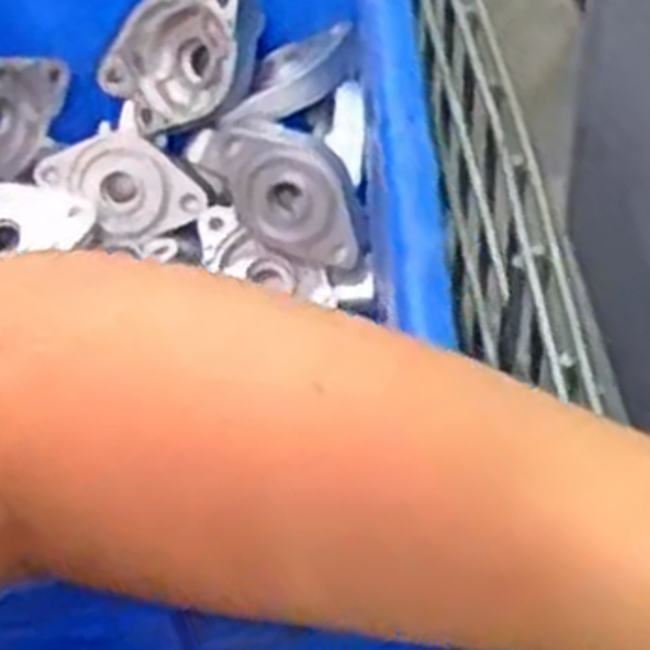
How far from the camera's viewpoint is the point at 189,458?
30.9cm

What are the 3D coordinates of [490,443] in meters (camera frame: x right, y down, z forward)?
(0.036, 0.026, 0.321)

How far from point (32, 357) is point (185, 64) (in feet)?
1.71

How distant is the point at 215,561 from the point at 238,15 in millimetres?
510

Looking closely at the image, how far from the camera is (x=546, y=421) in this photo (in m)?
0.33

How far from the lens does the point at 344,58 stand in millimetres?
814

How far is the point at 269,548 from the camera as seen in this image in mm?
319

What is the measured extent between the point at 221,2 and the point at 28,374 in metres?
0.51

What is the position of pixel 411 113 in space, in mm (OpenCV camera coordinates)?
(46, -112, 761)

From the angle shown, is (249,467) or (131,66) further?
(131,66)

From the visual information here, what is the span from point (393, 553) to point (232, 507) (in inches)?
1.44

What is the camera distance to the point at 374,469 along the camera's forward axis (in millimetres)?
313

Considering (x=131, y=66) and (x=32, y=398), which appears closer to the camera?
(x=32, y=398)

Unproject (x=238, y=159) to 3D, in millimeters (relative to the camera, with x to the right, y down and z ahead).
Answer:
(-49, -92, 805)

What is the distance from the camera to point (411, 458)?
1.028 ft

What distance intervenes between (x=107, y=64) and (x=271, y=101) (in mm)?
99

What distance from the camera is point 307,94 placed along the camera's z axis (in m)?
0.81

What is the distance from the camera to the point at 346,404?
313 millimetres

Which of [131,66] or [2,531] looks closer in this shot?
[2,531]

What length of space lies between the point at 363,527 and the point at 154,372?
0.185 ft

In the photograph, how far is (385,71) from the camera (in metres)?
0.75
